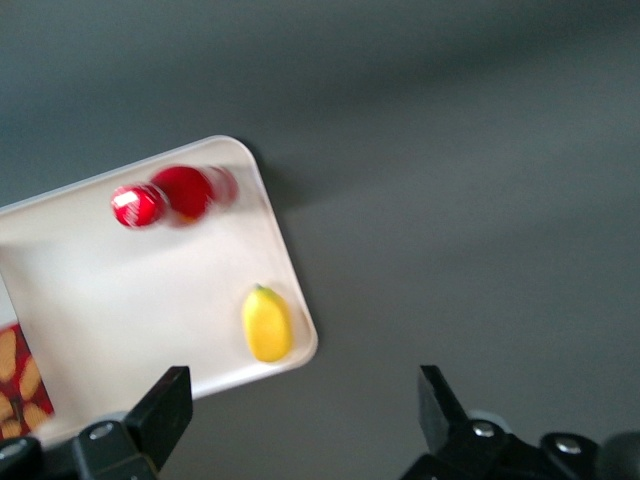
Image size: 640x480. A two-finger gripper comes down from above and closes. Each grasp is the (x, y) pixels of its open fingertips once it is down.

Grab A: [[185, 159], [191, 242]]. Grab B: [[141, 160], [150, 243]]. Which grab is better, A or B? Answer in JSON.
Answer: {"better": "B", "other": "slips"}

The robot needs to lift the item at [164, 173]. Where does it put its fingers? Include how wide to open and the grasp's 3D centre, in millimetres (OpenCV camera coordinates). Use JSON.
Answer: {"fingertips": [[160, 163], [176, 235]], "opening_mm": 54, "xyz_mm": [-117, -31, 289]}

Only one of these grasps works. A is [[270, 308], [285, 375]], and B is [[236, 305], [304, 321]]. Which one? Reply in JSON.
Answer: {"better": "B", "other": "finger_hits_object"}

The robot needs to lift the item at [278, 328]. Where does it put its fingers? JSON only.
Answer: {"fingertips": [[239, 323], [300, 310]]}

